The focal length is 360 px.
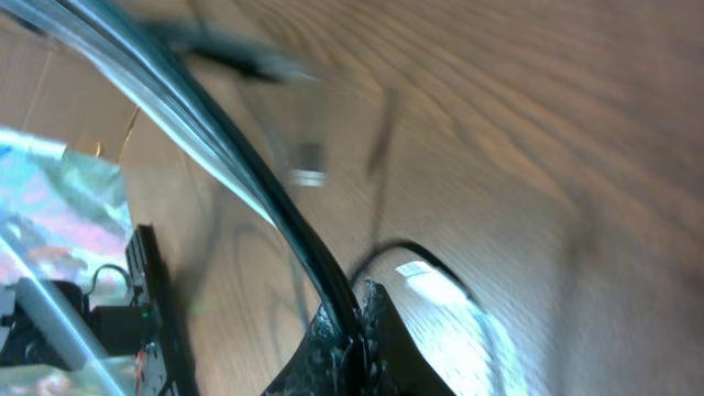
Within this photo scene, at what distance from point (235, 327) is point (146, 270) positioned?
0.752 feet

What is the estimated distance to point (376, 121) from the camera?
0.31 metres

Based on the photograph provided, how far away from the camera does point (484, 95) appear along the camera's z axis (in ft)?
0.81

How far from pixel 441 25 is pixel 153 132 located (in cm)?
64.8

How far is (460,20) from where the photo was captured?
0.27 metres

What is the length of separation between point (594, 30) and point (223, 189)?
413 mm

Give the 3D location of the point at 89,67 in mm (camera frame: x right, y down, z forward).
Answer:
(-550, -273, 751)

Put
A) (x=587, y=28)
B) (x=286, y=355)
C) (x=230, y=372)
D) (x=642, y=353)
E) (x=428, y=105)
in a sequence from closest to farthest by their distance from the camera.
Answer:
(x=642, y=353), (x=587, y=28), (x=428, y=105), (x=286, y=355), (x=230, y=372)

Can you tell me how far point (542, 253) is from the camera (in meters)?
0.20

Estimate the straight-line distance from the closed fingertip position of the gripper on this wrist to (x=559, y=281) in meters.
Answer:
0.15

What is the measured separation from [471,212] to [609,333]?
96 mm

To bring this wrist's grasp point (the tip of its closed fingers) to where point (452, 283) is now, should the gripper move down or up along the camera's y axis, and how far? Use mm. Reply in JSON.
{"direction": "down", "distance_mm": 22}

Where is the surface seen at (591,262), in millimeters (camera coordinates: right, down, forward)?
(126, 34, 184)

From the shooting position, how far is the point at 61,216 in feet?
2.94

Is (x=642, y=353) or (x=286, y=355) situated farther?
(x=286, y=355)

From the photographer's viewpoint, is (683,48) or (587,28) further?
(587,28)

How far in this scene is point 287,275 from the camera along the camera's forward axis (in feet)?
1.13

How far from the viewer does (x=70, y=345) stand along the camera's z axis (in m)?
0.39

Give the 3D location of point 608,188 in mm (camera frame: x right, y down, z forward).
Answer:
(137, -4, 186)

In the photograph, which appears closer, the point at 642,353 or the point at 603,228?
the point at 642,353

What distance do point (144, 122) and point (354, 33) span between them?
0.62 meters

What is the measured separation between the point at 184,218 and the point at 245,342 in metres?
0.25

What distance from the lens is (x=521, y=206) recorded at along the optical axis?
0.699 ft

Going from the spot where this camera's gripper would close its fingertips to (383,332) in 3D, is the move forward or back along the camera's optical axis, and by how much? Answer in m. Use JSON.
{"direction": "back", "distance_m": 0.024}

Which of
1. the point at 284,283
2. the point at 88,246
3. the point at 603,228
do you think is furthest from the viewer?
the point at 88,246

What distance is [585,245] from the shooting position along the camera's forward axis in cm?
18.7

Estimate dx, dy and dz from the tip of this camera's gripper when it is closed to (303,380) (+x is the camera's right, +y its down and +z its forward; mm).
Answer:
(-7, -6, -39)
